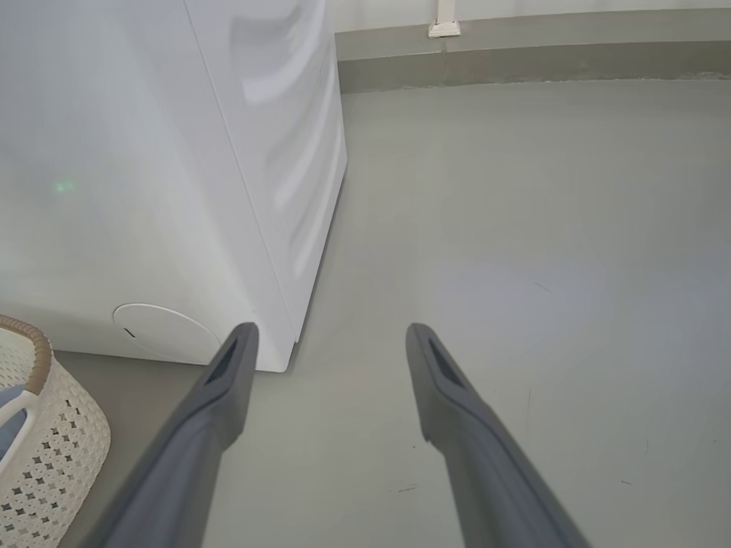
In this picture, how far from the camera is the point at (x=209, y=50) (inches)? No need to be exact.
8 inches
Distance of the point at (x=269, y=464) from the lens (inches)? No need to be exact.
13 inches
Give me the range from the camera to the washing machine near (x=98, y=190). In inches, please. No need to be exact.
8 inches
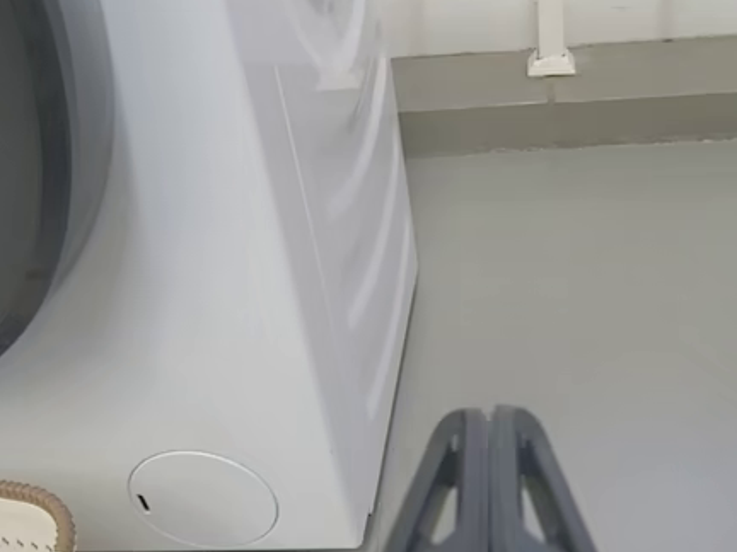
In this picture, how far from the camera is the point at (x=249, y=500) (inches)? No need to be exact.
24 inches
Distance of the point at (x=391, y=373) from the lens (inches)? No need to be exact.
30 inches
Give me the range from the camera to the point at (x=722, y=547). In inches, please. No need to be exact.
23 inches
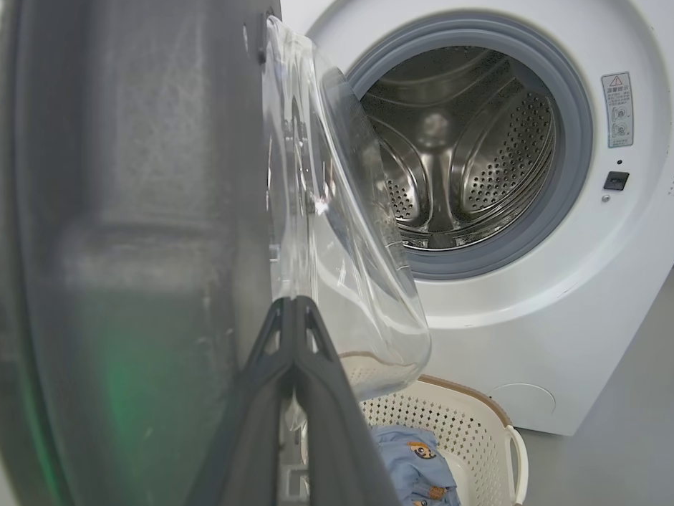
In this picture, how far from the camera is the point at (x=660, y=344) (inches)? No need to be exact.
34 inches
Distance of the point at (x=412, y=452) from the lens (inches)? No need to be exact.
20 inches
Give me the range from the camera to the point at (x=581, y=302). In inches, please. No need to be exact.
19 inches
